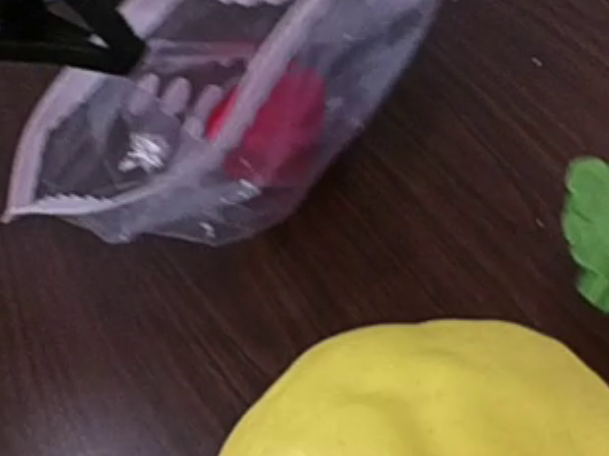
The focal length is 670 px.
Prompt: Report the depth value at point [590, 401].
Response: 8.0 centimetres

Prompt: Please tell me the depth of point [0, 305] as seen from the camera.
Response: 50.3 centimetres

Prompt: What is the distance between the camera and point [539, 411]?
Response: 7.6 centimetres

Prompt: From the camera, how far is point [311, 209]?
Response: 47.0 centimetres

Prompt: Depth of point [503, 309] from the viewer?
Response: 39.2 centimetres

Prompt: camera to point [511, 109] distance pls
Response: 47.6 centimetres

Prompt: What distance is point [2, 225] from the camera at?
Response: 55.1 centimetres

